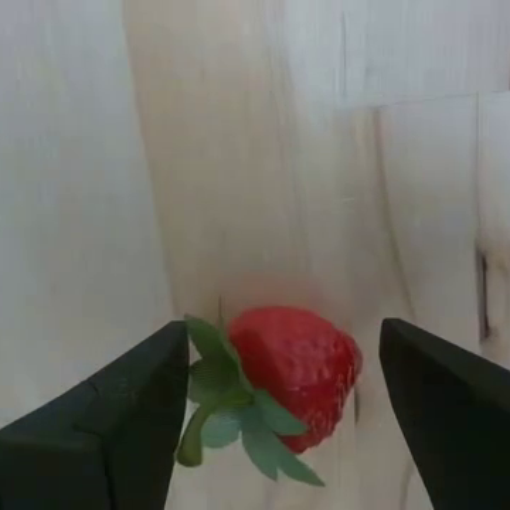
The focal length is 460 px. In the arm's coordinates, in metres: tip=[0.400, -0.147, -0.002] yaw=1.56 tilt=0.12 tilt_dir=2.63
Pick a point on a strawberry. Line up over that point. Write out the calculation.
Strawberry: pixel (292, 371)
Where the gripper would land: (286, 336)
Gap right in the image ≈ 0.001 m
Gap up in the image ≈ -0.006 m
Image right, in the arm's axes = (cos(yaw), sin(yaw)) = (cos(1.56), sin(1.56)) = (0.011, 1.000)
Image up, in the arm's axes = (-sin(yaw), cos(yaw)) = (-1.000, 0.011)
Move = gap right * image right + gap up * image up = 0.001 * (0.011, 1.000) + (-0.006) * (-1.000, 0.011) = (0.006, 0.001) m
New position = tip + move = (0.400, -0.147) + (0.006, 0.001) = (0.406, -0.146) m
Length of the move = sqrt(0.006^2 + 0.001^2) = 0.006 m
Lined up before the move (within 0.02 m)? 0.006 < 0.02, so yes
